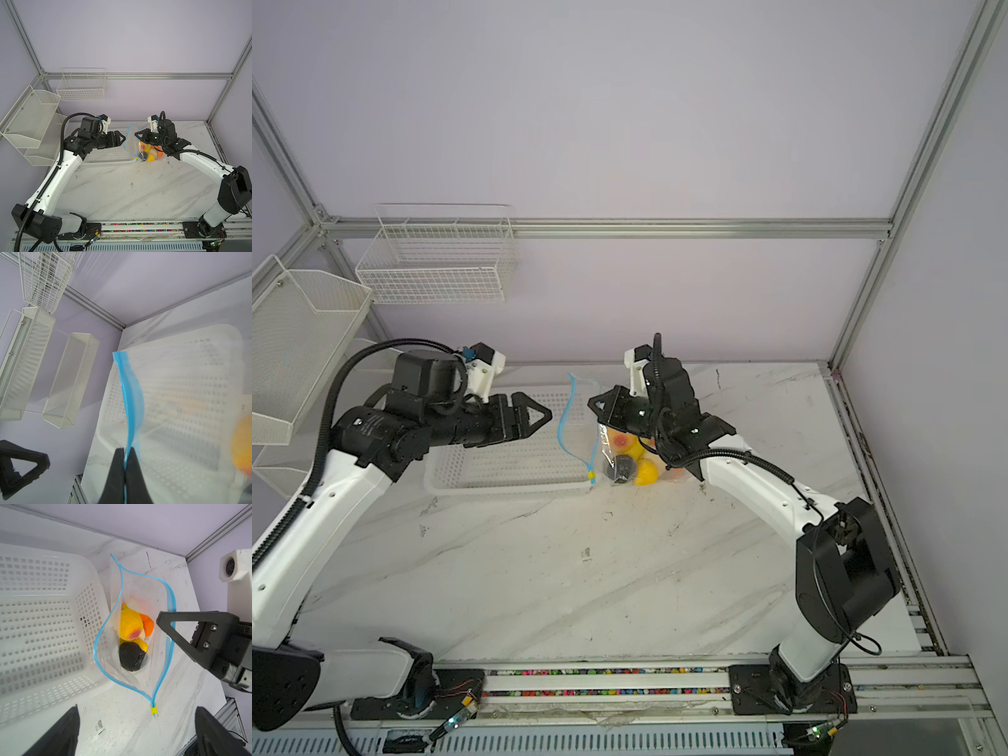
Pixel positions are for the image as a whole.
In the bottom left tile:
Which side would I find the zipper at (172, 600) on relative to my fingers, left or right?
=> right
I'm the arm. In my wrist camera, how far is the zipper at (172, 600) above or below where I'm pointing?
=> up: 0.038 m
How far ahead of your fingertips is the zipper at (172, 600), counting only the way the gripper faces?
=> 0.119 m
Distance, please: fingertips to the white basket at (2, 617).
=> 0.350 m
